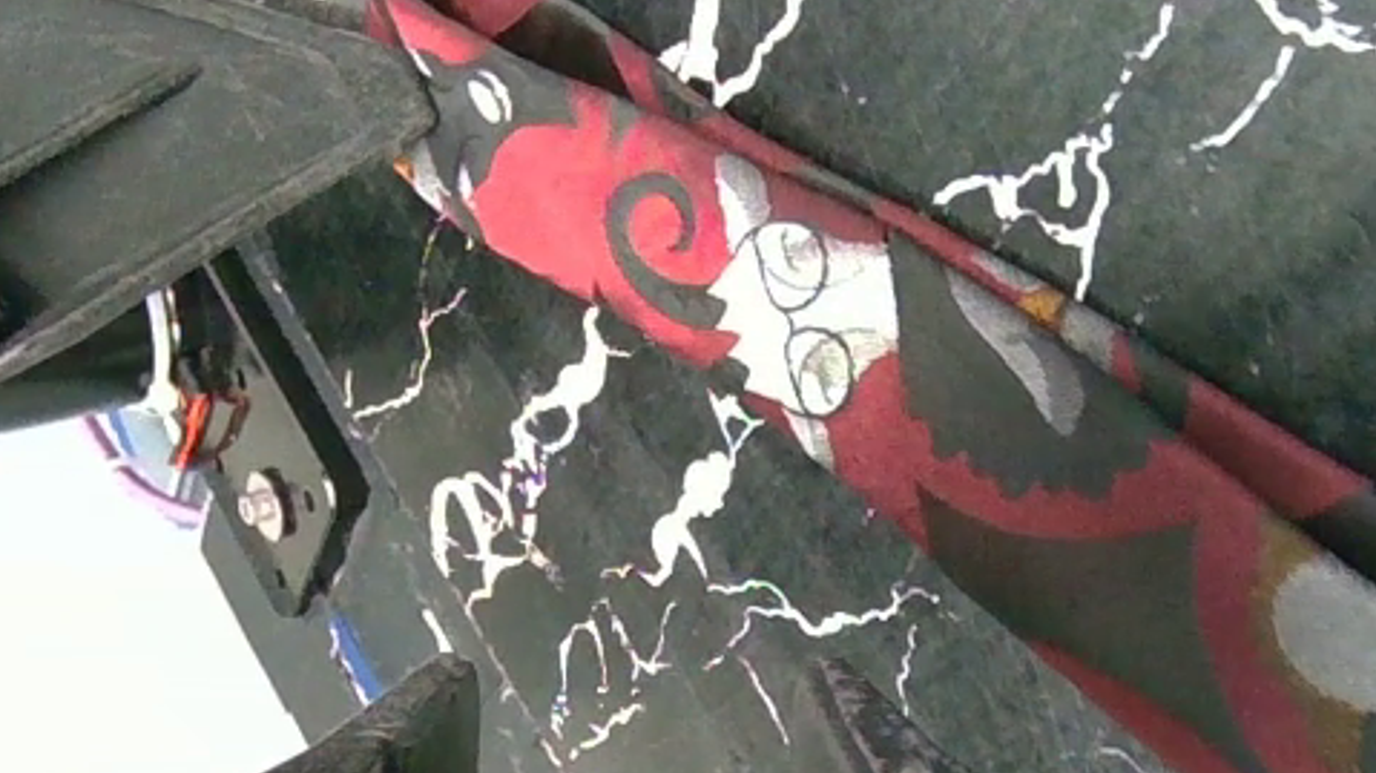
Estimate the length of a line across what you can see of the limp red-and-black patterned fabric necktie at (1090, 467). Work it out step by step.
Real size ≈ 3.6 cm
Opposite edges: (998, 616), (1160, 355)
Size in pixels = √((1160 - 998)² + (616 - 355)²) = 307 px
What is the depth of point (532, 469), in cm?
24.5
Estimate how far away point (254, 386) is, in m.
0.324
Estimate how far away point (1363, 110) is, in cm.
12.0
